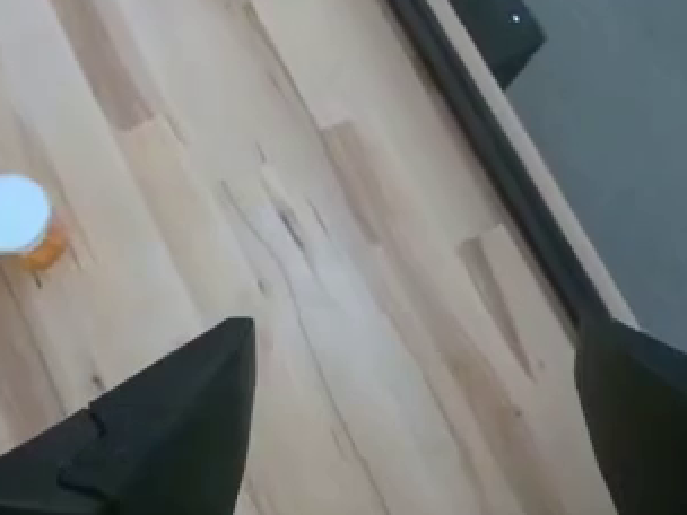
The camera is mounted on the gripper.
camera-to-spot at pixel column 647, row 41 minus camera-to-spot at pixel column 206, row 479? Use mm. A rough figure will do. Say it as you would aloud.

One thousand five hundred thirteen millimetres.

i need the depth for the spot at pixel column 602, row 439
Use mm. A rough figure will do. Say it as you would aloud.

Ninety-eight millimetres.

How much larger is the depth of the spot at pixel column 649, row 44 than that of the spot at pixel column 385, row 312? Use mm. A rough figure will do. Say it as you would aloud.

One thousand ninety-seven millimetres.

Quick one: depth of the spot at pixel column 231, row 170? Use mm. A rough figure will do. Say it as you would aloud.

Five hundred two millimetres.

